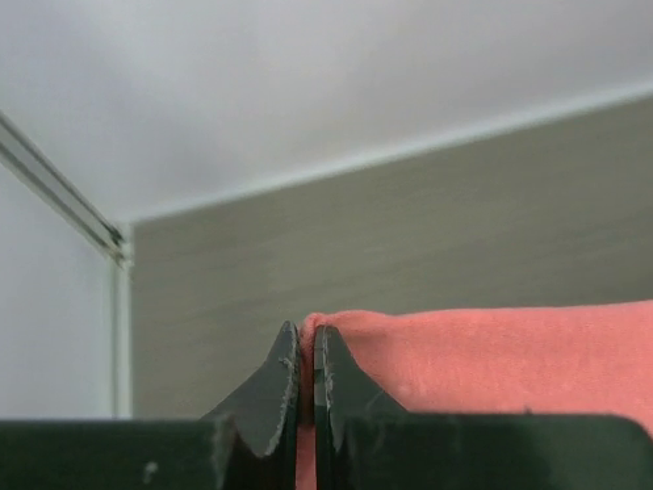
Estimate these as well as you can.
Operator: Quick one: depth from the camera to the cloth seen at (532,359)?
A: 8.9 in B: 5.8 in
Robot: B
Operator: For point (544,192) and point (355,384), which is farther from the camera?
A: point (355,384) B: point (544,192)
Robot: B
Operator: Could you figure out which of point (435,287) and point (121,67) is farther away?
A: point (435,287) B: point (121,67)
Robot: A
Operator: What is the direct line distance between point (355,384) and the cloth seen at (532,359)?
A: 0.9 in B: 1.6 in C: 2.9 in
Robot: C
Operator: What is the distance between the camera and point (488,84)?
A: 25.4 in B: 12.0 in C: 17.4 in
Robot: A
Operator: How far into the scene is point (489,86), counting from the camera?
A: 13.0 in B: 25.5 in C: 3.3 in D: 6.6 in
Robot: B
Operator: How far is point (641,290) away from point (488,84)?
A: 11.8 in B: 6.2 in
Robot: A
